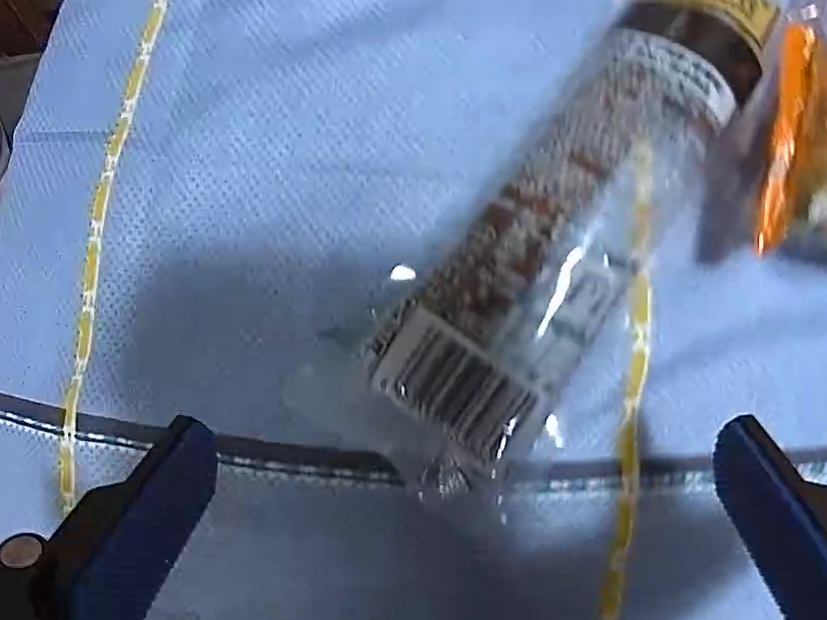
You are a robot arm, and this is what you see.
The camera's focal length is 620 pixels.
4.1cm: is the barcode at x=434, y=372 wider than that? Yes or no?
no

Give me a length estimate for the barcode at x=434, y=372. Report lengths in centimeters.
around 3.8cm

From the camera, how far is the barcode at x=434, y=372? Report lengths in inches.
around 5.4in

